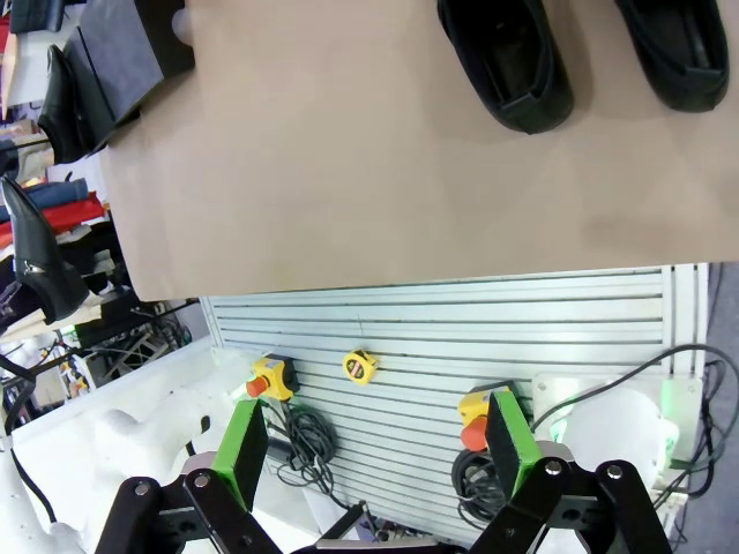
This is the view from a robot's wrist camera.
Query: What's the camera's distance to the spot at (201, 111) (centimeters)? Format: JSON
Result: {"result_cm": 57.7}
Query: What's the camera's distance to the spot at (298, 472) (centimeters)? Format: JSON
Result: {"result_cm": 100.1}
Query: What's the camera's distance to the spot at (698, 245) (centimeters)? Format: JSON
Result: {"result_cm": 27.4}
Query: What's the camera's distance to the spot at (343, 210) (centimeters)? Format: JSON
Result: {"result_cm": 48.3}
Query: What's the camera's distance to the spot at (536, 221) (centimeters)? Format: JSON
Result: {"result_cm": 35.8}
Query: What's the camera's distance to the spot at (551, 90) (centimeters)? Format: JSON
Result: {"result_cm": 23.9}
